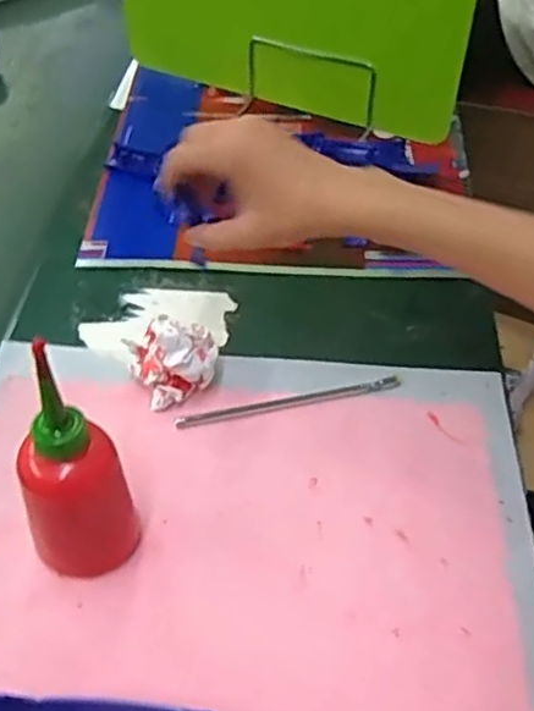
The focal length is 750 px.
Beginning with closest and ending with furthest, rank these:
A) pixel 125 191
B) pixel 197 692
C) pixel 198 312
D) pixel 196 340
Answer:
1. pixel 197 692
2. pixel 196 340
3. pixel 198 312
4. pixel 125 191

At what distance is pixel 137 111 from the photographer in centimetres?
88.4

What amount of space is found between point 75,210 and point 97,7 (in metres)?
0.544

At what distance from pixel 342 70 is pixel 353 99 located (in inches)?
1.37

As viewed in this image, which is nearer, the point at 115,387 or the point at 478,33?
the point at 115,387

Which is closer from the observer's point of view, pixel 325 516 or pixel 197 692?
pixel 197 692

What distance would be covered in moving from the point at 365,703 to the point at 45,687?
0.597 ft

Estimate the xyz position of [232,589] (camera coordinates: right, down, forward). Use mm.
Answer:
(-21, 146, 461)

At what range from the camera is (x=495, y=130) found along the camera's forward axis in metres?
1.195

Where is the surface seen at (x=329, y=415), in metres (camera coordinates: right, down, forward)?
(0.047, 0.046, 0.568)

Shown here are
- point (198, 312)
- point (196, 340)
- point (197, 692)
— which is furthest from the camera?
point (198, 312)

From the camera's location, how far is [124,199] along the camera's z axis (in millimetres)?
757

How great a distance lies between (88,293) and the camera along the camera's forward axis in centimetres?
66.5

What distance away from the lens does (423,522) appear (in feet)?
1.659

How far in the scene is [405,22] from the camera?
0.892 m

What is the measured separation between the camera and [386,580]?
18.58 inches

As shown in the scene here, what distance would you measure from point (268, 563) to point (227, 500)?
0.056 metres

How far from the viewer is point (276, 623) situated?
447mm

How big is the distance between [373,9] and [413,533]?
0.651 meters

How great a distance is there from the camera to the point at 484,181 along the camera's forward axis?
49.45 inches

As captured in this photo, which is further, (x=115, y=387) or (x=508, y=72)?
(x=508, y=72)

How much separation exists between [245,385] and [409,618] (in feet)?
0.727

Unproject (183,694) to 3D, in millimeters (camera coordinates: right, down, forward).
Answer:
(-47, 192, 418)
